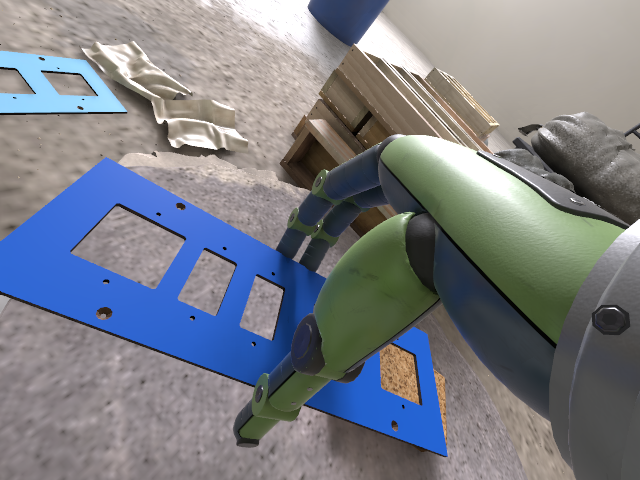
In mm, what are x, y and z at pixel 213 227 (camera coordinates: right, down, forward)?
(-62, -7, 179)

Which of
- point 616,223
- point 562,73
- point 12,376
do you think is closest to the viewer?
point 616,223

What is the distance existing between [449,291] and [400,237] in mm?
19

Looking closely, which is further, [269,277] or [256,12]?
[256,12]

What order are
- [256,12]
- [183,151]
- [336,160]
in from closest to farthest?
[183,151] → [336,160] → [256,12]

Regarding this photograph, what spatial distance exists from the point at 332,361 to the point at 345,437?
16.9cm

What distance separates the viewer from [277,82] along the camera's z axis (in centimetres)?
62.9

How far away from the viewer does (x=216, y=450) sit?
181 millimetres

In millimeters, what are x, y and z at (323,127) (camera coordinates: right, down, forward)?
(5, -155, 427)

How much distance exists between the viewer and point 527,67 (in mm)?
2649

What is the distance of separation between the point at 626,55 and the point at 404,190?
11.469ft

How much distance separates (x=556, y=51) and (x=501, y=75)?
1.298ft

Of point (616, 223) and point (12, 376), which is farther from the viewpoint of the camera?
point (12, 376)

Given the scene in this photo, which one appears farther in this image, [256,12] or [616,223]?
[256,12]

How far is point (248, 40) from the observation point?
2.191 ft

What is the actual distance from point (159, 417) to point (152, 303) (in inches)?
3.29

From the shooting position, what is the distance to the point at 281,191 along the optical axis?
36.0cm

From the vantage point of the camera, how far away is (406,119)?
408 millimetres

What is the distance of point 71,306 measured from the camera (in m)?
0.12

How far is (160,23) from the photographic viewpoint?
497 millimetres

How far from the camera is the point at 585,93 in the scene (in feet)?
8.30

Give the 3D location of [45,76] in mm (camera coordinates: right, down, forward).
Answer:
(-275, -164, 311)

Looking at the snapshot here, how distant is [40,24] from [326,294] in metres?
0.48
